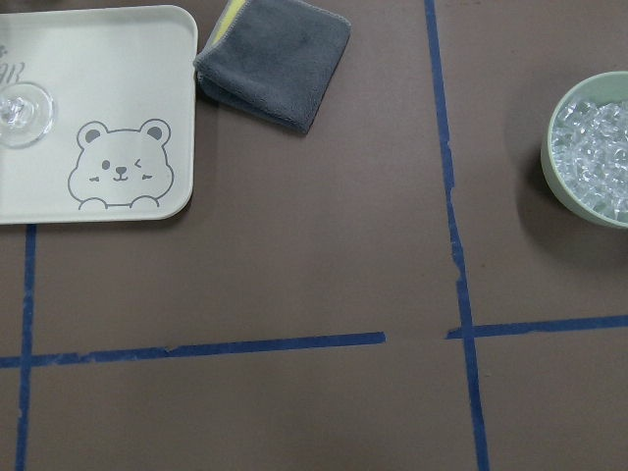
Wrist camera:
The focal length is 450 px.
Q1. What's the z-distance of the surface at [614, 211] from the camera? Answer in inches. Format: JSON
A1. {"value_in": 14.8}

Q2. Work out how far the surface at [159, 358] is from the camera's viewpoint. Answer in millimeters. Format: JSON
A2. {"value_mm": 405}

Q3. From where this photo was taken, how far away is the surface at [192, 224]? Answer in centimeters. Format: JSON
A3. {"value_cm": 42.8}

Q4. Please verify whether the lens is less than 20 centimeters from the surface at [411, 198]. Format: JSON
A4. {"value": false}

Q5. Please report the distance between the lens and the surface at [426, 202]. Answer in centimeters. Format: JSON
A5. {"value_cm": 42.3}

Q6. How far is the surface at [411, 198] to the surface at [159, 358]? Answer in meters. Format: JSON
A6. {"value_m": 0.271}

